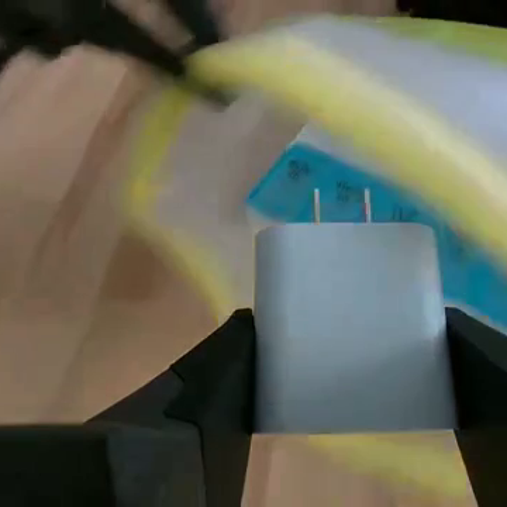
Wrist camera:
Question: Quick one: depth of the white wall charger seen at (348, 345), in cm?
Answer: ~8.3 centimeters

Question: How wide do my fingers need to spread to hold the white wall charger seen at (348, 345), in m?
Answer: ~0.036 meters

